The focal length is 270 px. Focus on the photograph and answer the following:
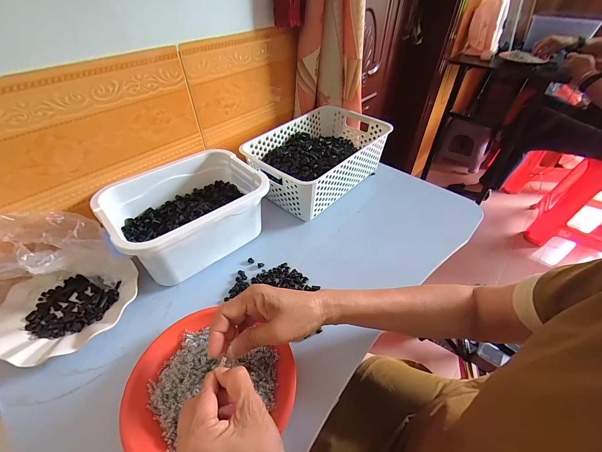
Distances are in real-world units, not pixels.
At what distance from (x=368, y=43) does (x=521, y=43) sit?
2.834 feet

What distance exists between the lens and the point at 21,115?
0.35m

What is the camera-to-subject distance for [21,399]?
0.33 meters

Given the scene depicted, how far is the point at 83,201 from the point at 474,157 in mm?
1942

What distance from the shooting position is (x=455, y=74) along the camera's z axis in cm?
128.2

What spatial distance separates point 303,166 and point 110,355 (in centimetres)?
43.7

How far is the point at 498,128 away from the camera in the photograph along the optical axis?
1.43 metres

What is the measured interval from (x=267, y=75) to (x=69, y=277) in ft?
1.74

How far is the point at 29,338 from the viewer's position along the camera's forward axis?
37.4 cm

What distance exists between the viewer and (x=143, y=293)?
0.44 metres

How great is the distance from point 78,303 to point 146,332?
120mm

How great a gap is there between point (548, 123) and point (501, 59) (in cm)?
34.1

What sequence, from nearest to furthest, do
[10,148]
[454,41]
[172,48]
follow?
[10,148], [172,48], [454,41]

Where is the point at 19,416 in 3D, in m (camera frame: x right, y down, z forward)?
(-0.324, 0.220, 0.315)

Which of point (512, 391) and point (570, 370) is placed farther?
point (512, 391)

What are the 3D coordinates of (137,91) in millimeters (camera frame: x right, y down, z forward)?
(-257, -211, 428)

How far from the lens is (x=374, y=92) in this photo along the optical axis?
1225 millimetres

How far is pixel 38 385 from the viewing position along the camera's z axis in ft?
1.11

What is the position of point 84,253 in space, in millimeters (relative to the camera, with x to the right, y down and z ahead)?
(-310, 40, 392)

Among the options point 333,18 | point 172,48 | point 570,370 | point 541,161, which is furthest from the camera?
point 541,161

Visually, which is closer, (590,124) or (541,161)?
(590,124)

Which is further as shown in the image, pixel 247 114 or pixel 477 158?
pixel 477 158

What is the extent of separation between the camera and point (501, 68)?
47.36 inches
